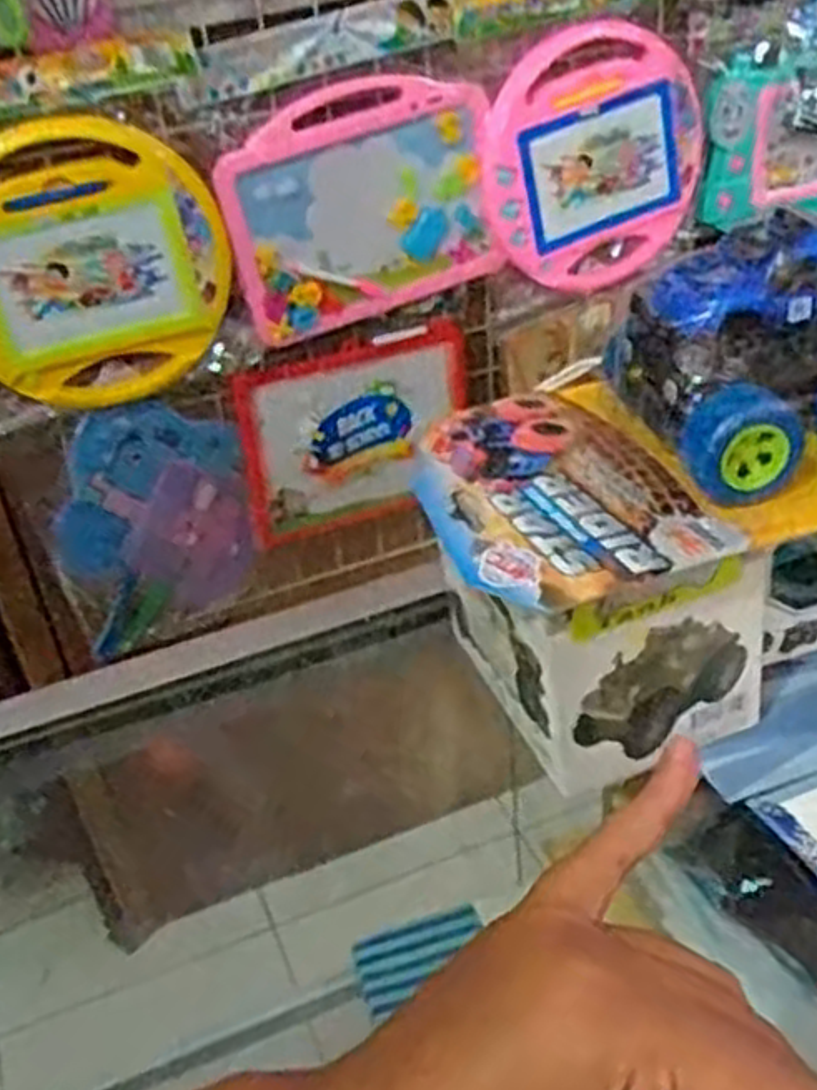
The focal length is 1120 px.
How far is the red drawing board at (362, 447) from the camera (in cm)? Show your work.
Endpoints: (244, 462), (466, 399)
Actual size ≈ 28.8 cm
Size in the image = sqrt((466 - 244)^2 + (462 - 399)^2) = 231 px
Depth = focal length * actual size / size in the image = 1120 * 28.8 / 231 = 139.6 cm
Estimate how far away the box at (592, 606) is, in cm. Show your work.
Endpoints: (561, 373), (714, 742)
Actual size ≈ 15.5 cm
Size in the image = sqrt((714 - 561)^2 + (742 - 373)^2) = 399 px
Depth = focal length * actual size / size in the image = 1120 * 15.5 / 399 = 43.5 cm
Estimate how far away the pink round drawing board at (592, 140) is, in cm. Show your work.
Endpoints: (591, 19), (591, 295)
Actual size ≈ 31.5 cm
Size in the image = 295 - 19 = 276 px
Depth = focal length * actual size / size in the image = 1120 * 31.5 / 276 = 127.8 cm
